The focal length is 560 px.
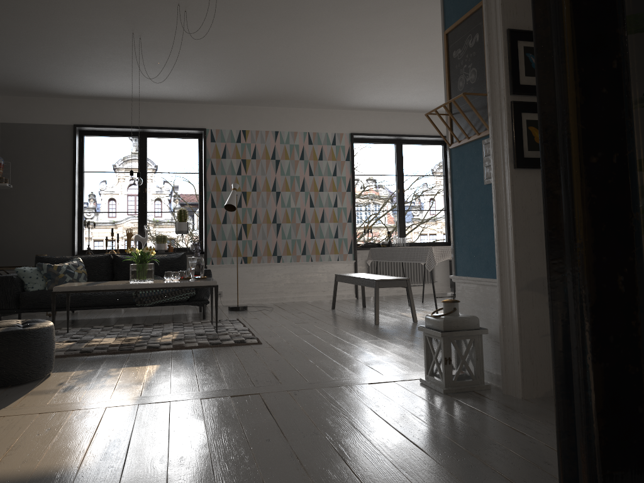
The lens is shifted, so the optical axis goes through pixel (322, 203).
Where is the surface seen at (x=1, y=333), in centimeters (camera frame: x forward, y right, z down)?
(333, -192, 78)

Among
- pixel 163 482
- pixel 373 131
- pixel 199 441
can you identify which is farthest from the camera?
pixel 373 131

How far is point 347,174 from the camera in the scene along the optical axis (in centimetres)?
884

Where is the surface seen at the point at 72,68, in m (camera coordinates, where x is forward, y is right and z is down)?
(6.63, -2.98, -1.60)

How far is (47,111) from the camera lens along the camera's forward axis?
25.6ft

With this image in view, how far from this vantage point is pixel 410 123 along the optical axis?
920cm

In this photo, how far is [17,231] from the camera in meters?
7.56

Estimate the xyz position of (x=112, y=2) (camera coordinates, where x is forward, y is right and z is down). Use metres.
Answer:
(4.90, -1.84, -1.77)

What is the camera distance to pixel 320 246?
8.63m

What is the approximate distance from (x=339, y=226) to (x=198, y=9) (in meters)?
4.45

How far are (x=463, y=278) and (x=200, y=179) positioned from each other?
580 cm

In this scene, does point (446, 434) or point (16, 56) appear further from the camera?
point (16, 56)

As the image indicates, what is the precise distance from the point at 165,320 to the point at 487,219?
453 centimetres

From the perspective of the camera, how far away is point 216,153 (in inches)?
328

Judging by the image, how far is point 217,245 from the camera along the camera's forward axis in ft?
27.0

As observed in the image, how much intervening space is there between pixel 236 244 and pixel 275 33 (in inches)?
118

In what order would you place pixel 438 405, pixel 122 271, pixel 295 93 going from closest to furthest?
1. pixel 438 405
2. pixel 122 271
3. pixel 295 93

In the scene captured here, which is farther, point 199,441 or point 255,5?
point 255,5

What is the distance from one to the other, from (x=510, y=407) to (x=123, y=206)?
123ft

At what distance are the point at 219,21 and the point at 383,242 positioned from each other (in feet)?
15.5

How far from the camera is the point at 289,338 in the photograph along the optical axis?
196 inches

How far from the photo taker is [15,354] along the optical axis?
3354 millimetres

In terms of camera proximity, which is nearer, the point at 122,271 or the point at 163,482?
the point at 163,482
